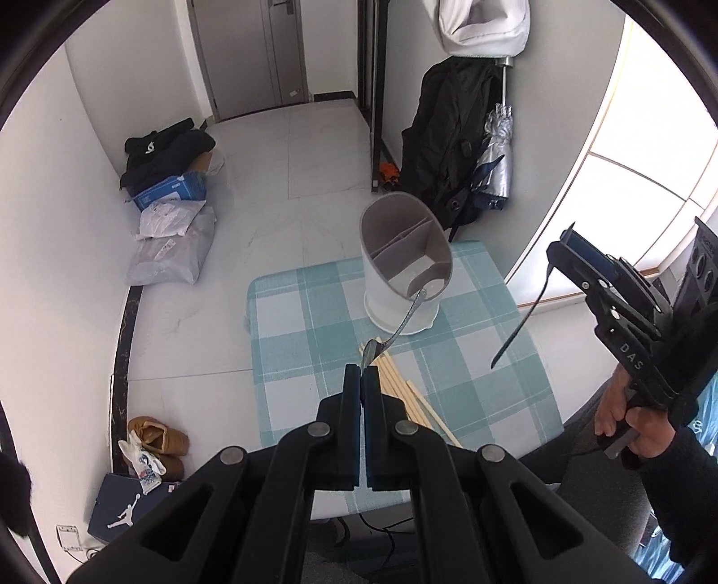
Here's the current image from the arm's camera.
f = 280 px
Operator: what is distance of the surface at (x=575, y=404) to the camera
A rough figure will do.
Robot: around 74 cm
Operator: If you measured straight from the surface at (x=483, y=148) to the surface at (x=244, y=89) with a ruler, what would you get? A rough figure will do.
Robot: around 229 cm
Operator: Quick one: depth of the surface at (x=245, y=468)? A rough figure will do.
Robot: around 6 cm
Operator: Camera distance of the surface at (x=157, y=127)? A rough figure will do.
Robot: around 104 cm
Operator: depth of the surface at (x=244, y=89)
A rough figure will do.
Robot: around 164 cm
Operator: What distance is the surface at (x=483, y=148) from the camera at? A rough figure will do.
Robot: around 43 cm
